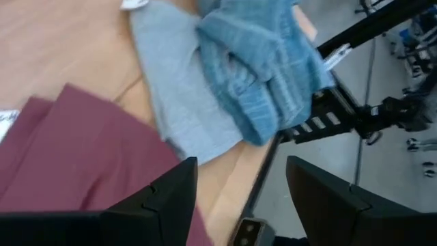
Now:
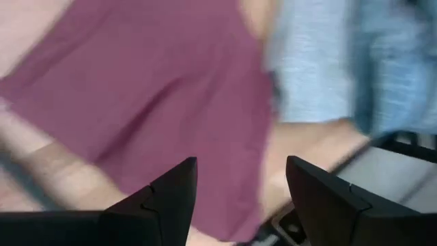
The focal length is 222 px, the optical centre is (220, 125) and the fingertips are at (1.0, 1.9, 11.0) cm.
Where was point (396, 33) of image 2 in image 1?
[236, 78]
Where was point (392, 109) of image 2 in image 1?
[263, 122]
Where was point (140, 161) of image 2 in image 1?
out of view
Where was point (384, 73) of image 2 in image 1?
[243, 103]
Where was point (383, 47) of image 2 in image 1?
[234, 89]
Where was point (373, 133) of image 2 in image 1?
[263, 142]
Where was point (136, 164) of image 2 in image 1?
out of view
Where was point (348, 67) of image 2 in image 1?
[223, 108]
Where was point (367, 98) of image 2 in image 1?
[245, 122]
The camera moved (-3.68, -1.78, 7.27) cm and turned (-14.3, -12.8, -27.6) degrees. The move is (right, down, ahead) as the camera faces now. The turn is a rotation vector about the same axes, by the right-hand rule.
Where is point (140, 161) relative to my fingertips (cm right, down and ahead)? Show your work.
Match in image 1: out of view, so can't triangulate
Depth ≈ 17.1 cm
Right of the camera = (x − centre x) × depth ÷ focal length = (140 − 220) × 17.1 ÷ 222 = -6.2 cm
Down from the camera = (y − centre y) × depth ÷ focal length = (161 − 125) × 17.1 ÷ 222 = 2.8 cm
From the fingertips = (right, down, depth) − fingertips = (-6.2, 2.8, 17.1) − (1.0, 1.9, 11.0) = (-7.2, 0.9, 6.1) cm
Between the fingers? no
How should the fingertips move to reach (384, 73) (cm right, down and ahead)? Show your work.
Match in image 1: (243, 103)
Lens distortion: small
Without the rotation = (243, 103) rotated by (14.3, 12.8, 27.6) degrees = (319, 71)
Shift in x = 319 − 384 = -65 px
Pixels from centre = 319 − 220 = 99 px
Depth = (focal length × move right − pixels from centre × move ahead) ÷ shift = (222 × (-3.68) − 99 × 7.27) ÷ (-65) = (-816.96 − 719.73) ÷ (-65) = -1536.69 ÷ (-65) = 23.6 cm
Right of the camera ≈ 17.7 cm
Down from the camera ≈ -5.6 cm
From the fingertips = (right, down, depth) − fingertips = (17.7, -5.6, 23.6) − (1.0, 1.9, 11.0) = (16.7, -7.5, 12.6) cm
Between the fingers? no
